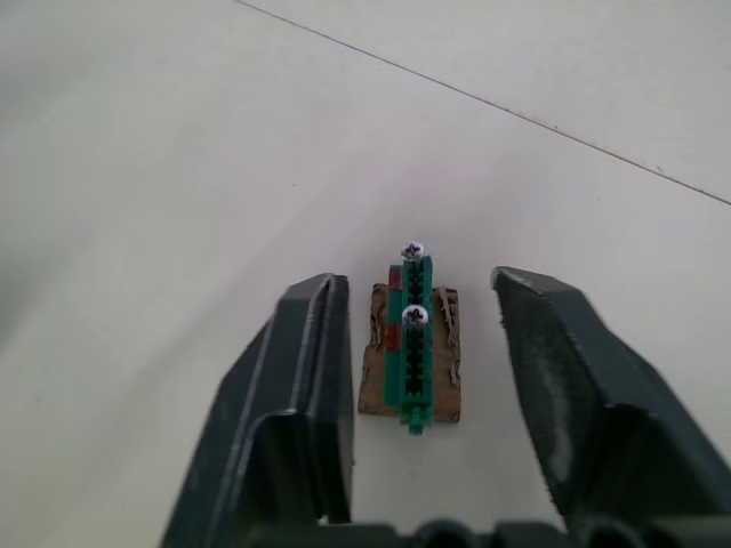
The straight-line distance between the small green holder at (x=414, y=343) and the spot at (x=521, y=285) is 33 millimetres.
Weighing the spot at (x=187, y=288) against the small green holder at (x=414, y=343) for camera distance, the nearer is the small green holder at (x=414, y=343).
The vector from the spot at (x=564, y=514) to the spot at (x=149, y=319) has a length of 116 millimetres.
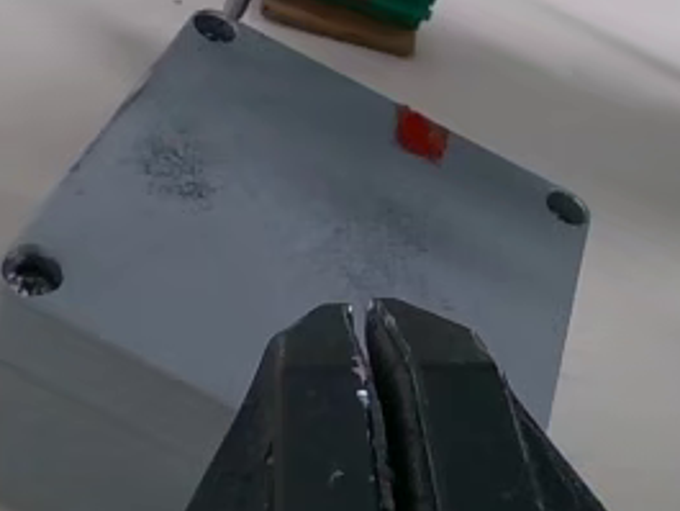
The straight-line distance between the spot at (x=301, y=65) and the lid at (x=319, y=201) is 27 millimetres.
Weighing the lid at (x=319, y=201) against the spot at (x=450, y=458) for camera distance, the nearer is the spot at (x=450, y=458).
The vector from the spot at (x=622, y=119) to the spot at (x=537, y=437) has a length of 236 millimetres.
